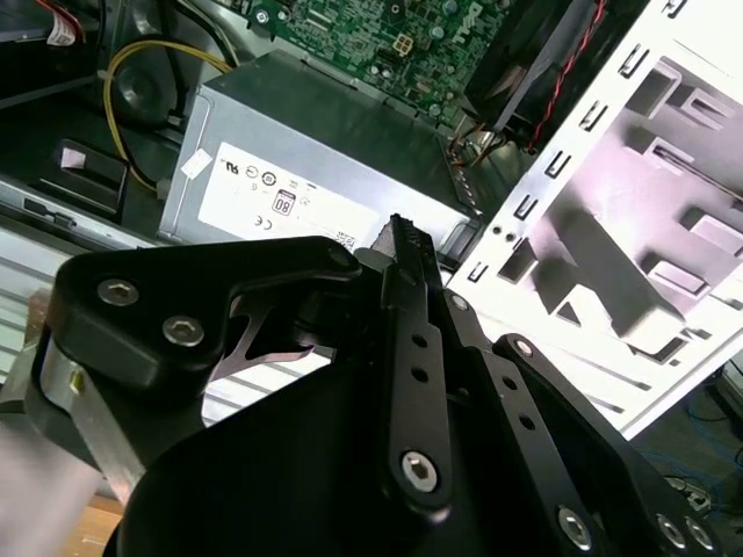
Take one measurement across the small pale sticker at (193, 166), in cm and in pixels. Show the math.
True span ≈ 1.4 cm
Opposite edges: (186, 174), (207, 153)
Span in pixels = √((207 − 186)² + (174 − 153)²) = 30 px
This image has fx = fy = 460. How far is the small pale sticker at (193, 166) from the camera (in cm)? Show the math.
Distance = focal length × true span ÷ span in pixels = 460 × 1.4 ÷ 30 = 21.5 cm
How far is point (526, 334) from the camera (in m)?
0.45
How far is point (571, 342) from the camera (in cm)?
45.6
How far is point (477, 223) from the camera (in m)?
0.22
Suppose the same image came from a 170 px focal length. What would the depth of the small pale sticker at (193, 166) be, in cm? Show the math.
Distance = focal length × true span ÷ span in pixels = 170 × 1.4 ÷ 30 = 7.9 cm
